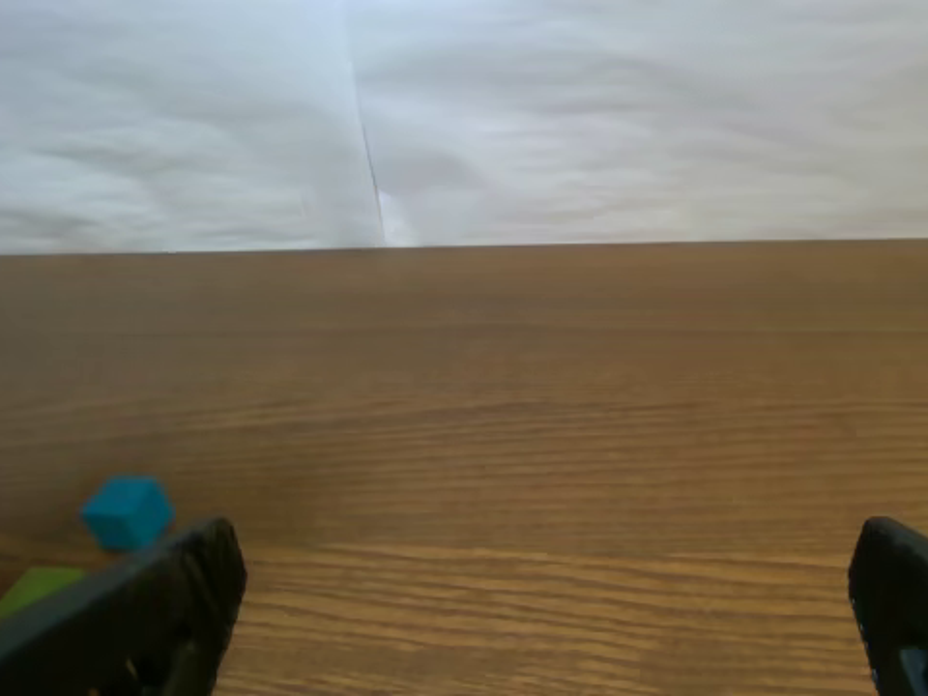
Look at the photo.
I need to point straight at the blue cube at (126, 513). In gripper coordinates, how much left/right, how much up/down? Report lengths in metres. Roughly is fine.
Left by 0.22 metres, down by 0.15 metres.

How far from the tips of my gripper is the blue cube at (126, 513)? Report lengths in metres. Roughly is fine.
Approx. 0.31 metres.

